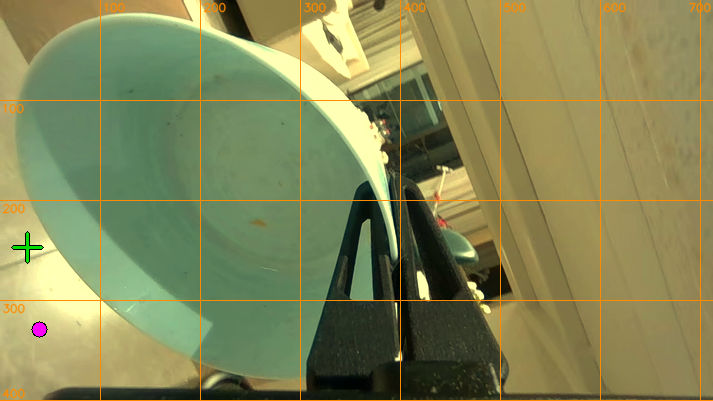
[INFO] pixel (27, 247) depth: 69 cm
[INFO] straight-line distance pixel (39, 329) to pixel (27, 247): 16 cm
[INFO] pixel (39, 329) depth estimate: 65 cm
